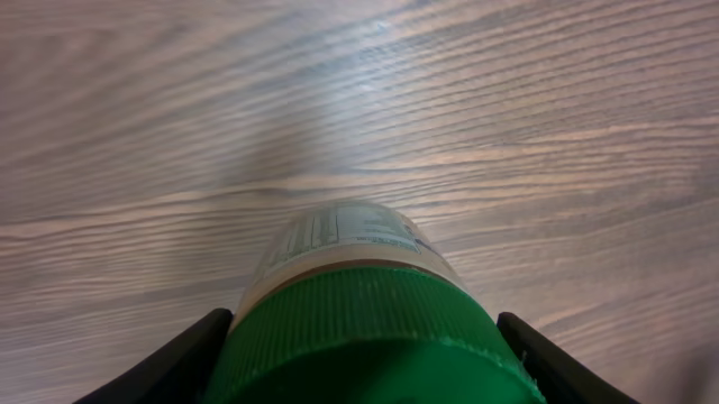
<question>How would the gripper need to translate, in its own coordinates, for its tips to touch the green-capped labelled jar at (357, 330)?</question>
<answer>right: 0.1 cm, up: 2.7 cm, back: 2.6 cm</answer>
